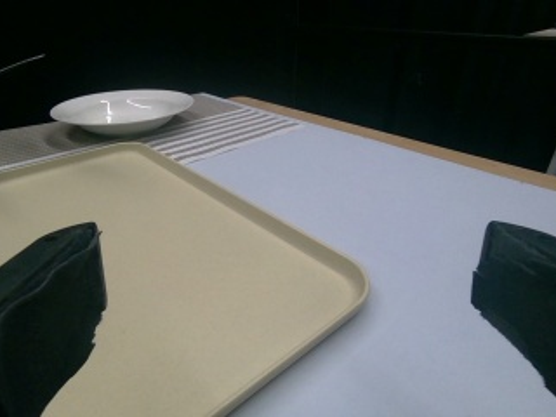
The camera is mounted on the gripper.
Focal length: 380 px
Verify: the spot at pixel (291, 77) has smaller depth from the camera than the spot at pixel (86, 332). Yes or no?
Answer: No.
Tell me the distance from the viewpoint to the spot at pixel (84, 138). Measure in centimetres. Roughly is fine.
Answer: The camera is 53 centimeters from the spot at pixel (84, 138).
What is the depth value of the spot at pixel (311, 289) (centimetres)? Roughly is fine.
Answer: About 26 centimeters.
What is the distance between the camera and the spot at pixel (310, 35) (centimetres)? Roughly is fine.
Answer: Roughly 142 centimeters from the viewpoint.
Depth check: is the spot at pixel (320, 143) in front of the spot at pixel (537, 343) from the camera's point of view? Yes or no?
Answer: No.
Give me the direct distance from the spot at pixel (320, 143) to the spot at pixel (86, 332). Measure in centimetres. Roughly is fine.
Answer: Around 47 centimeters, point to point.
